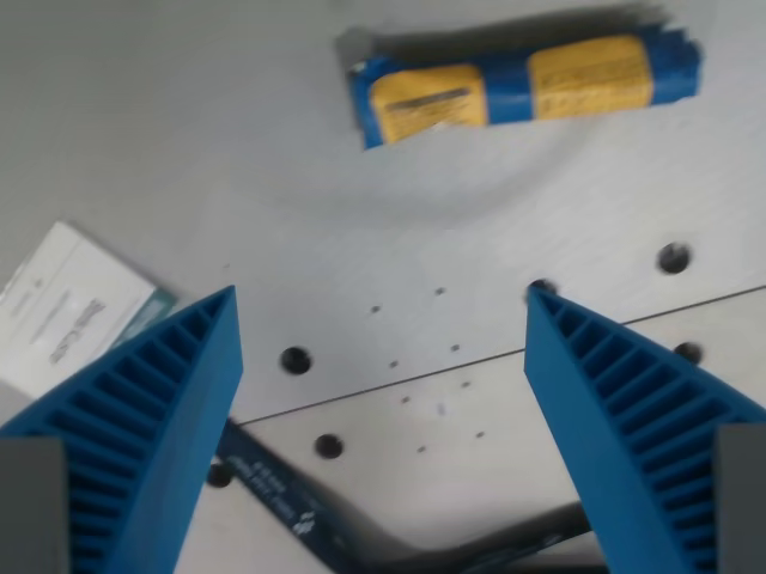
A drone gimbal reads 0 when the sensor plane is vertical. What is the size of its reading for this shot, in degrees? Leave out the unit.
66
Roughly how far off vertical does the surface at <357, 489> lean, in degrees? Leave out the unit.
90
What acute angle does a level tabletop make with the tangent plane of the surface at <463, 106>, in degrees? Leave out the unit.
7
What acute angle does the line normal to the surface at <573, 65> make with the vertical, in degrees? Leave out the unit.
31
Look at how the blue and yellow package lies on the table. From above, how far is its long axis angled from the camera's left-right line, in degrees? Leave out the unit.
9
